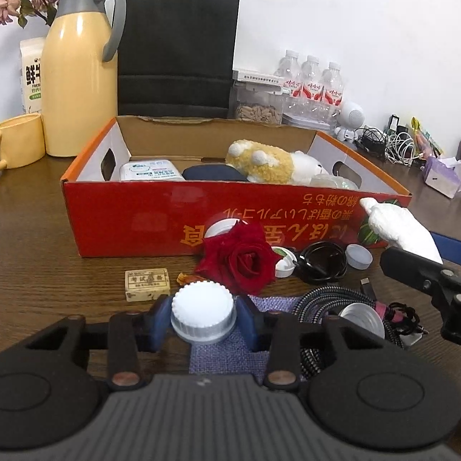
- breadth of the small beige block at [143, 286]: 1.2 inches.
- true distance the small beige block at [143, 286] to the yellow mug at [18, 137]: 14.5 inches.
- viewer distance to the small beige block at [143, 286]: 7.1 inches.
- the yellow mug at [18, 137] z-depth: 13.4 inches.
